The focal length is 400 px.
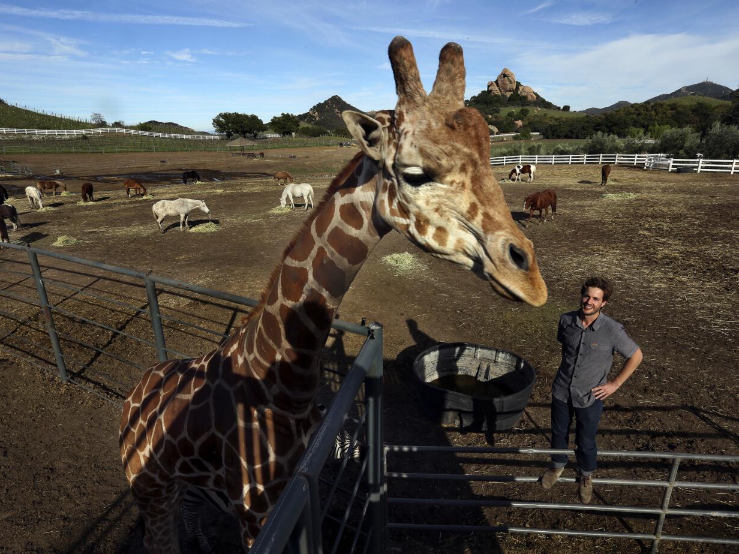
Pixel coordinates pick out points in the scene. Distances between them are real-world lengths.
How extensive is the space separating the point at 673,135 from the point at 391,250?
39827mm

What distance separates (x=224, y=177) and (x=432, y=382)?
119ft

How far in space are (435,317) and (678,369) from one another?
417 cm

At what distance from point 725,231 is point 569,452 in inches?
616

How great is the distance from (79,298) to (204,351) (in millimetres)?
4402

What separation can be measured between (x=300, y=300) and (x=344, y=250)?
0.38 metres

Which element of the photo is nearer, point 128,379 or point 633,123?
point 128,379

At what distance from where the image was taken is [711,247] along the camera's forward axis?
12.7 m

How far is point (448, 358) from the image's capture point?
6348mm

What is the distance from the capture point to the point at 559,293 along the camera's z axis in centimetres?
963

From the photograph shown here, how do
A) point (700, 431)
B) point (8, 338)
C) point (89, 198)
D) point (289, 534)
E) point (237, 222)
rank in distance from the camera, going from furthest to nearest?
point (89, 198) > point (237, 222) > point (8, 338) > point (700, 431) > point (289, 534)

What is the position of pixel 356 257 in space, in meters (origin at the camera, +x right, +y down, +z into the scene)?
(-0.07, -0.11, 2.19)

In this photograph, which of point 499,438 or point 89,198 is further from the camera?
point 89,198

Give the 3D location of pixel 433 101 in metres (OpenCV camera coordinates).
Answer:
(0.30, -0.83, 1.91)

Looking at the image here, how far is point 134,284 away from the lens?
33.8 ft

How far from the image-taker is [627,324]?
813 cm

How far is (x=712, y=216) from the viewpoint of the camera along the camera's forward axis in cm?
1665

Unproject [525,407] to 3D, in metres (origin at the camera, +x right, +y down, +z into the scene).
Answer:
(2.17, 1.82, 5.65)

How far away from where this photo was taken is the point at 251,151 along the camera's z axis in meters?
68.2

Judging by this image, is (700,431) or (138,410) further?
(700,431)

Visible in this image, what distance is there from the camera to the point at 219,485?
2.74m

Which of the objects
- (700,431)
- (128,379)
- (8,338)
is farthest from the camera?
(8,338)

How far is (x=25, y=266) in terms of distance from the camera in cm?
1188
